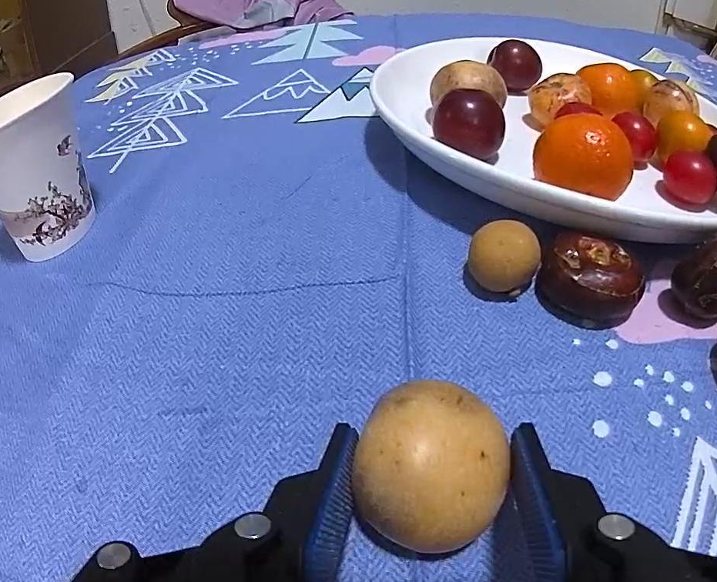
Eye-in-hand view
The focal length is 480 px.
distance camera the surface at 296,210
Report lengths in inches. 8.9
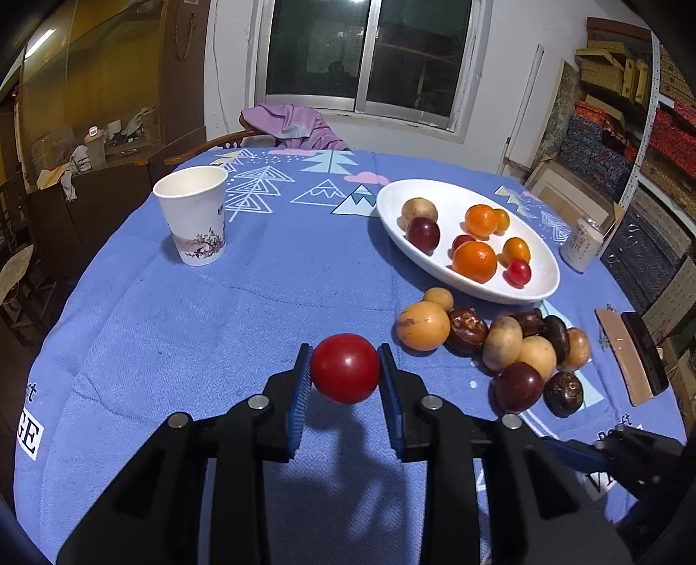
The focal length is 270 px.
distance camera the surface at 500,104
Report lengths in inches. 40.2
